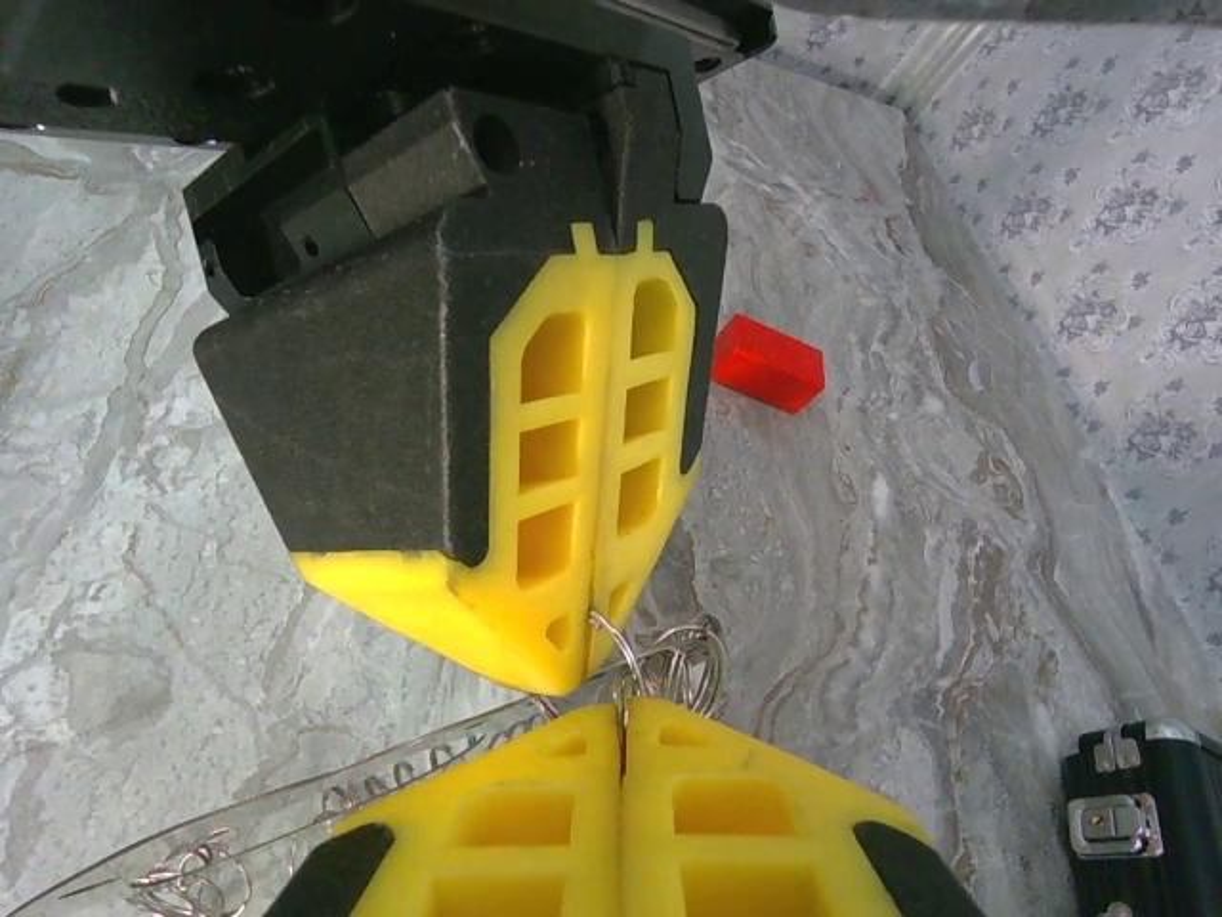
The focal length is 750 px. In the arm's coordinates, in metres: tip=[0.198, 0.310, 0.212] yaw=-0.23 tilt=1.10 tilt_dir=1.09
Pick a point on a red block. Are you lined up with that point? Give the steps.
Red block: pixel (766, 363)
Where the gripper would land, going straight down: (355, 883)
Error right in the image ≈ 0.168 m
Error up in the image ≈ 0.250 m
Image right, in the arm's axes = (cos(yaw), sin(yaw)) = (cos(-0.23), sin(-0.23)) = (0.974, -0.228)
Image up, in the arm's axes = (-sin(yaw), cos(yaw)) = (0.228, 0.974)
Move = error right × image right + error up × image up = 0.168 × (0.974, -0.228) + 0.250 × (0.228, 0.974) = (0.221, 0.205) m
Target = tip + move = (0.198, 0.310) + (0.221, 0.205) = (0.419, 0.515) m
Distance to move = √(0.221² + 0.205²) = 0.301 m
Lined up (within 0.02 m)? 0.301 ≥ 0.02, so no
